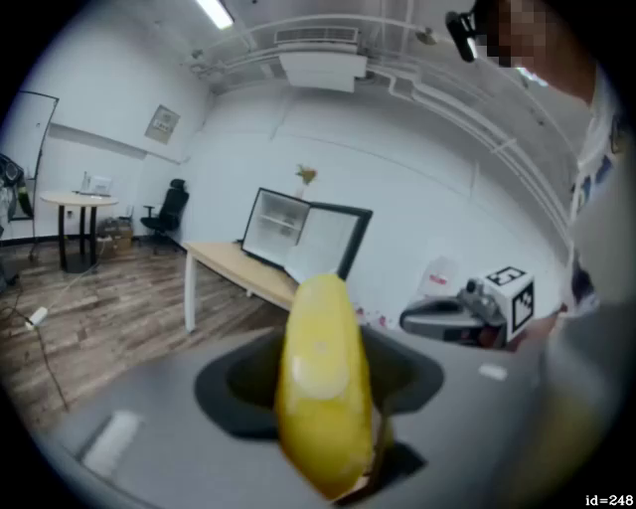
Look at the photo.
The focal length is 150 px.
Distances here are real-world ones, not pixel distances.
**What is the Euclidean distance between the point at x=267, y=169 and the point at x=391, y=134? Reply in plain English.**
That's roughly 1.55 m.

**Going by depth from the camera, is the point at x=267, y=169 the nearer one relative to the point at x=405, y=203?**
no

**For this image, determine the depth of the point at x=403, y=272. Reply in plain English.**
It's about 1.47 m away.

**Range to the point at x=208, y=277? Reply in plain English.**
1.76 m, roughly.

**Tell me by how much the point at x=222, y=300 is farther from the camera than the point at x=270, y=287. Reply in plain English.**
That's about 0.79 m.

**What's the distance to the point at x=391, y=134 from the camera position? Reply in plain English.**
Somewhere near 1.37 m.

